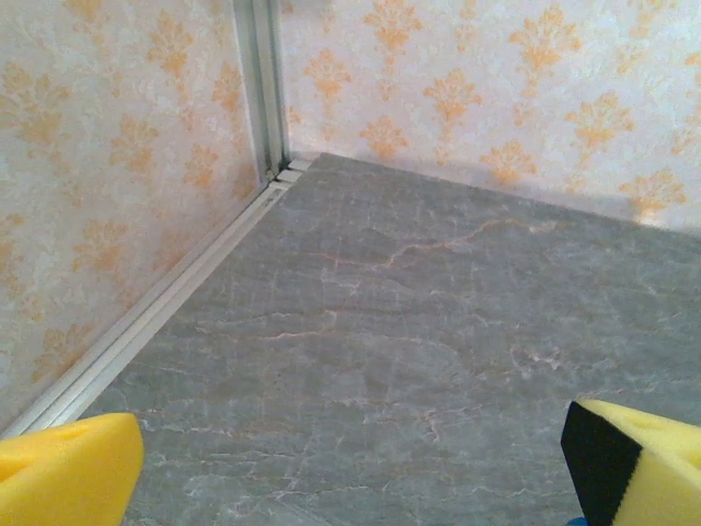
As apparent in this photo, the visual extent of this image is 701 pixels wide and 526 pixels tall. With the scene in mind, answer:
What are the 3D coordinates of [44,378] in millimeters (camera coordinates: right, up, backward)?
(-252, -96, -357)

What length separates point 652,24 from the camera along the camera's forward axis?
13.71 inches

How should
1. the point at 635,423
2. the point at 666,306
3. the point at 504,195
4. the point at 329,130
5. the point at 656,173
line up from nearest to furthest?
the point at 635,423 < the point at 666,306 < the point at 656,173 < the point at 504,195 < the point at 329,130

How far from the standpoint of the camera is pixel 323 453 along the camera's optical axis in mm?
277

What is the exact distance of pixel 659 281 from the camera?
389 mm

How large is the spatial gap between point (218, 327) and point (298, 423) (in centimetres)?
10.8

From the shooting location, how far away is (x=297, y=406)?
0.987 feet

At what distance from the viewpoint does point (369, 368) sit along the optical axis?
12.70 inches

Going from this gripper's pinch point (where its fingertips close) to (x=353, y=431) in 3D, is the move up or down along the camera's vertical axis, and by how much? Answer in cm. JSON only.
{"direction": "down", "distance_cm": 7.7}

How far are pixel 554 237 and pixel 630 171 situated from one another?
9.7 cm

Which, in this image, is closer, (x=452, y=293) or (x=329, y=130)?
(x=452, y=293)

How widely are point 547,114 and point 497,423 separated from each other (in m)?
0.30

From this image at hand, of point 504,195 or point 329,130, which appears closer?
point 504,195

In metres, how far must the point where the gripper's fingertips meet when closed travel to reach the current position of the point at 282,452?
0.21

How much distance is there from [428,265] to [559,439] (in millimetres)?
178

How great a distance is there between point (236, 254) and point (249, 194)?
0.589ft

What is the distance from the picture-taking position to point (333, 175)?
51.3 centimetres

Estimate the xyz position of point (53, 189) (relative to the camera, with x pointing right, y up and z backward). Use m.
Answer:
(-0.219, 0.056, -0.320)

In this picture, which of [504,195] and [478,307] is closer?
[478,307]

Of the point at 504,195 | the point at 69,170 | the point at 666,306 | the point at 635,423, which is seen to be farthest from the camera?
the point at 504,195

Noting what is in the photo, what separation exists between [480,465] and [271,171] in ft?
1.41

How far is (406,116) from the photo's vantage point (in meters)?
0.48

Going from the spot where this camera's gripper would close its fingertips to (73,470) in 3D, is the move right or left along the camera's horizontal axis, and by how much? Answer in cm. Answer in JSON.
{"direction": "left", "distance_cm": 4.9}

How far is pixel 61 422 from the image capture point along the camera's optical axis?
300 millimetres

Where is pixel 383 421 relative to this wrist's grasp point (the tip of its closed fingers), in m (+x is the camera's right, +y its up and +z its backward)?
(0.025, -0.072, -0.199)

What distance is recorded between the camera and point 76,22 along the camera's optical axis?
0.30 meters

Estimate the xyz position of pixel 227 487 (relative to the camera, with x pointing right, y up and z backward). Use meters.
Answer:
(-0.072, -0.136, -0.262)
